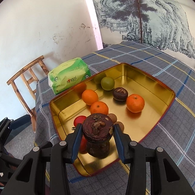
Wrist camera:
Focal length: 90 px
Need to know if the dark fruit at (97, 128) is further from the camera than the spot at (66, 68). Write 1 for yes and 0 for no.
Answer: 0
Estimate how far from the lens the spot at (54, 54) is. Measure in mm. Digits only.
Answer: 804
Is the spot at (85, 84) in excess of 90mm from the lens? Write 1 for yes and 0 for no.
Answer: 1
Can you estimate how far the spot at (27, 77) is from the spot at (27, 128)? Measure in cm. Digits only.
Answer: 72.7
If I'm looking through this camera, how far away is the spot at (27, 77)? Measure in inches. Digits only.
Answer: 27.5
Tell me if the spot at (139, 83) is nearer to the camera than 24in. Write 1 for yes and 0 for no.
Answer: 1
